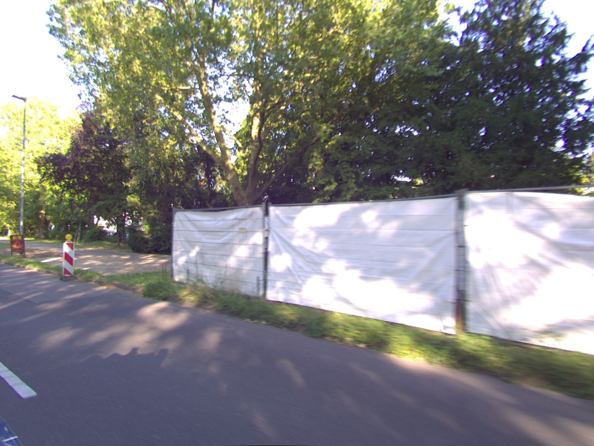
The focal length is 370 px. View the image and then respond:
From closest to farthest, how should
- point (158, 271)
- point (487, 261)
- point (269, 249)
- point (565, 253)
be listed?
point (565, 253)
point (487, 261)
point (269, 249)
point (158, 271)

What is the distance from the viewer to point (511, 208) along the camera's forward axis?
460 cm

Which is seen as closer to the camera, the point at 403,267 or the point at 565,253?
the point at 565,253

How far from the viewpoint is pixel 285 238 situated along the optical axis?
270 inches

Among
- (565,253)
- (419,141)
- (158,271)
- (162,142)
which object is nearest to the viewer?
(565,253)

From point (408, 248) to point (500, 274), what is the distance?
3.84ft

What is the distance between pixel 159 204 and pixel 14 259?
926 cm

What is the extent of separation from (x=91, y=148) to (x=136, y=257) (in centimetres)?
1907

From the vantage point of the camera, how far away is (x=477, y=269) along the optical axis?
15.7 feet

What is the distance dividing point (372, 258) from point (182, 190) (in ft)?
67.0

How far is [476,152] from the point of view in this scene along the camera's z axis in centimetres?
1162

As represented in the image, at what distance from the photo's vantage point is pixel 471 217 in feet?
15.9

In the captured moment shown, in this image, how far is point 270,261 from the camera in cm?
700

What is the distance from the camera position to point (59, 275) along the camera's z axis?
1074 centimetres

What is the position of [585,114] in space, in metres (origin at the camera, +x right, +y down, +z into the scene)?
(10.25, -3.77, 13.87)

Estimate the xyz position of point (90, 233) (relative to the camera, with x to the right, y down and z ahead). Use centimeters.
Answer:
(-2443, 124, 4232)

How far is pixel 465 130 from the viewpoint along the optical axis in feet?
42.8

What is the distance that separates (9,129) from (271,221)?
56.3 m

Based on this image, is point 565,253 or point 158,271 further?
point 158,271

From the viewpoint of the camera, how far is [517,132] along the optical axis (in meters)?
13.7

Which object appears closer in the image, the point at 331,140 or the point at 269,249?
the point at 269,249

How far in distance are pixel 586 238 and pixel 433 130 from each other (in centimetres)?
928

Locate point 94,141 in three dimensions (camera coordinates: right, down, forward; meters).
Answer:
(-17.36, -6.78, 30.70)
